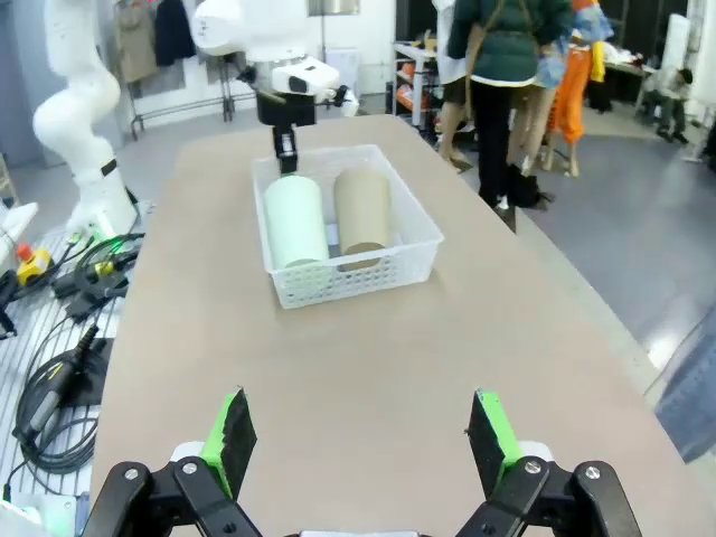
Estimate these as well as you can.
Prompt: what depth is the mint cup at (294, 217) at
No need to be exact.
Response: 50 cm

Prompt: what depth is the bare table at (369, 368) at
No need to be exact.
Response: 43 cm

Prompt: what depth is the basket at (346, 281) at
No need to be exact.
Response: 48 cm

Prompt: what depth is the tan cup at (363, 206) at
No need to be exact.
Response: 52 cm

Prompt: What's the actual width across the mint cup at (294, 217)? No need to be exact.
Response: 7 cm

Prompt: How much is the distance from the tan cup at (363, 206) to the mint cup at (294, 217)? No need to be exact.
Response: 9 cm

